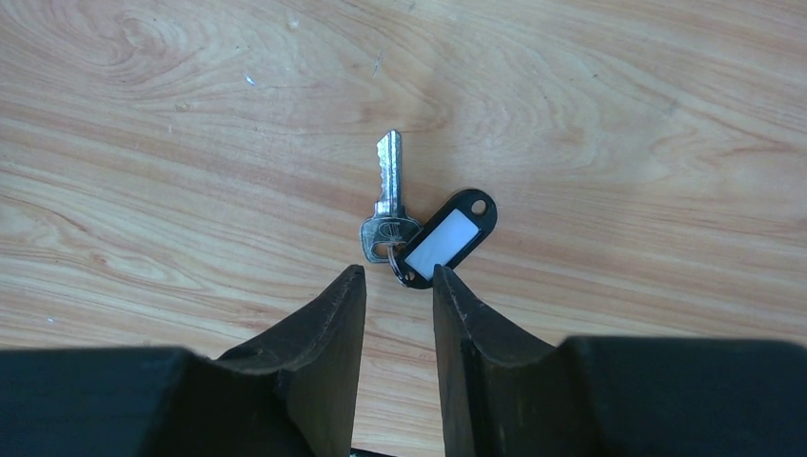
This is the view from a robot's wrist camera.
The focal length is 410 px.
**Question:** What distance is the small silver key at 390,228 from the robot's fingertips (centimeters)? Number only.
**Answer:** 2.1

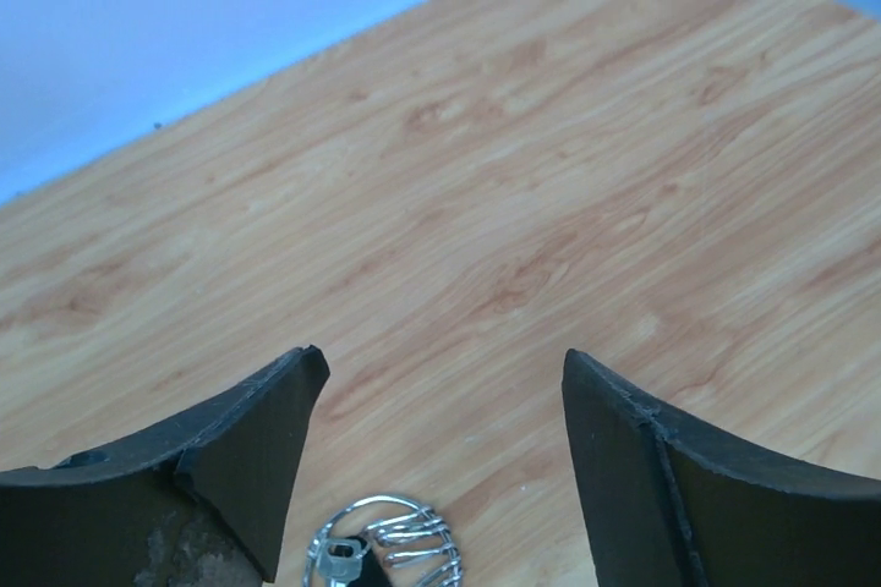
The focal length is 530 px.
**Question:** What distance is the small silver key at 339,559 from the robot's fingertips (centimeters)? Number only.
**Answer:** 18.4

